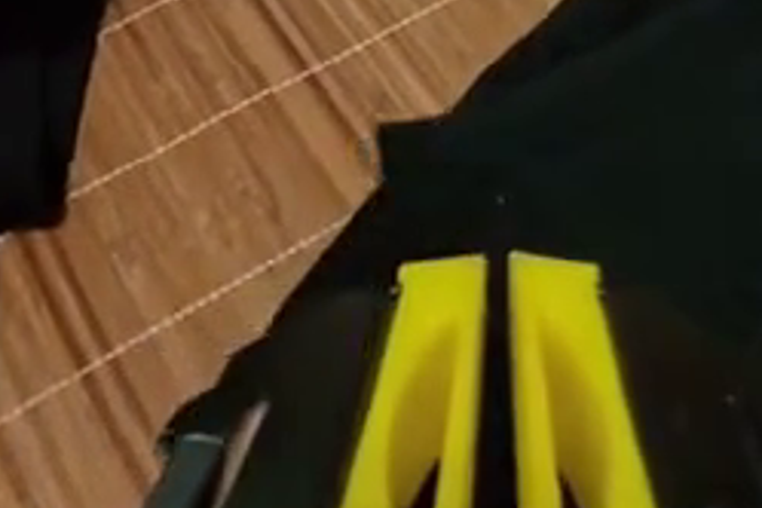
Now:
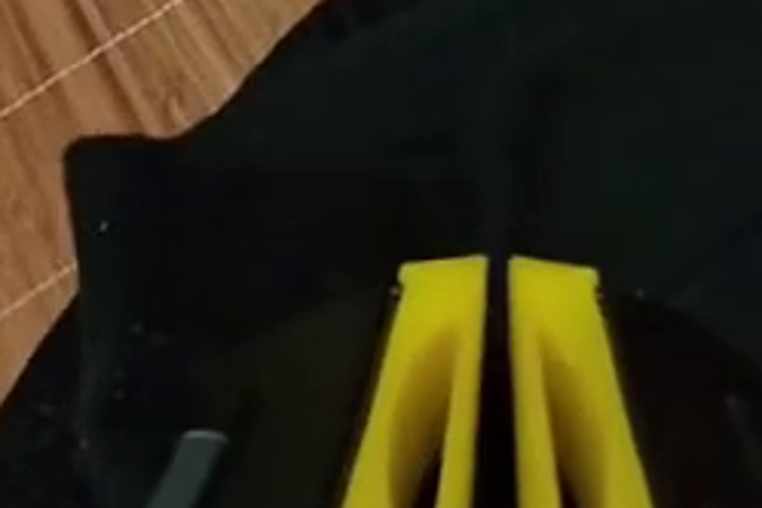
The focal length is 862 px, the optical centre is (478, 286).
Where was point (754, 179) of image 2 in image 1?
out of view
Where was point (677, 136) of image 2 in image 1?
out of view
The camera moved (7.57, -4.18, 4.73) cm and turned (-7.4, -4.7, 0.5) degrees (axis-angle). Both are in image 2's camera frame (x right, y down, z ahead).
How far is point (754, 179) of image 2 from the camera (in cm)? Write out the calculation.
In image 1: out of view, so can't triangulate
Depth ≈ 19.2 cm
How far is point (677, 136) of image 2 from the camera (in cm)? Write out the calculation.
In image 1: out of view, so can't triangulate
Depth ≈ 19.6 cm
